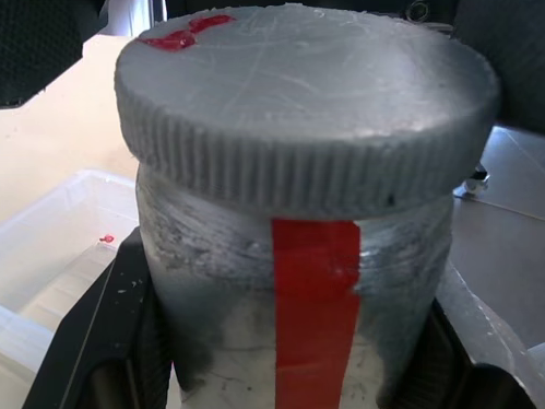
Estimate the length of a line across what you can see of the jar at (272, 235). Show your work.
True size: about 4.4 cm
Edges: (142, 235), (450, 235)
Size in the image = 450 - 142 = 308 px
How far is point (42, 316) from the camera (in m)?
0.215
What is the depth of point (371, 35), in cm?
6.5
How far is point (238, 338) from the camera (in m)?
0.060
